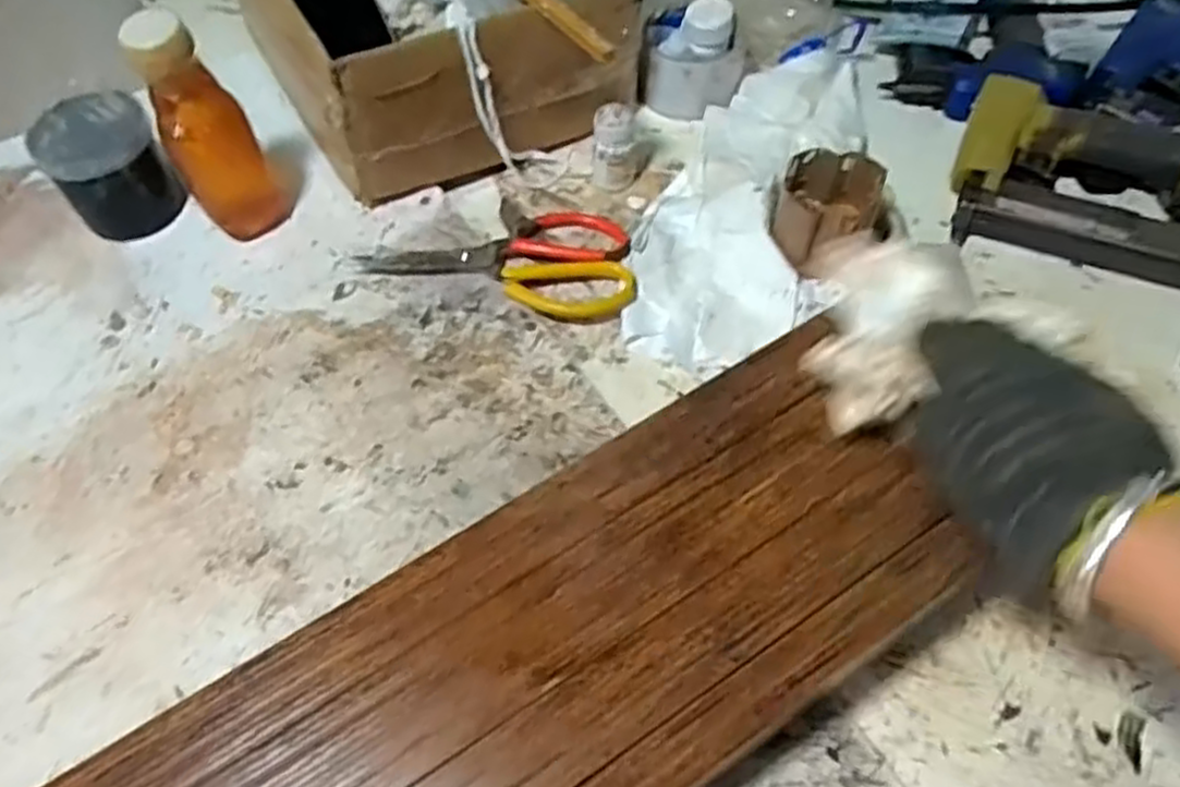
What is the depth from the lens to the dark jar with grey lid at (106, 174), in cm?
61.4
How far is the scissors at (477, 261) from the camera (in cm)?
61.3
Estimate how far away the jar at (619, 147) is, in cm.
64.2
